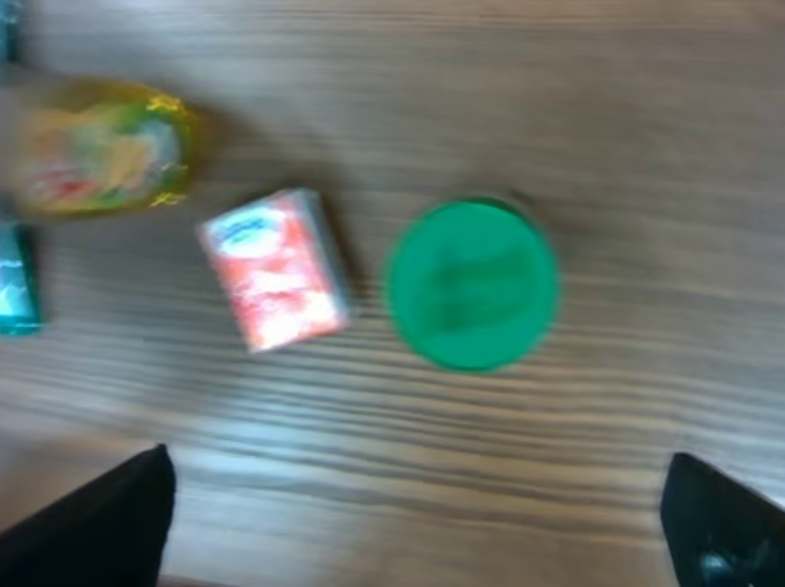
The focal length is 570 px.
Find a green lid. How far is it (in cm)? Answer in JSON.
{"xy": [471, 283], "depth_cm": 21.1}
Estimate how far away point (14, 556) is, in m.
0.06
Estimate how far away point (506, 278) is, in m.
0.21
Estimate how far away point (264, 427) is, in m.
0.34
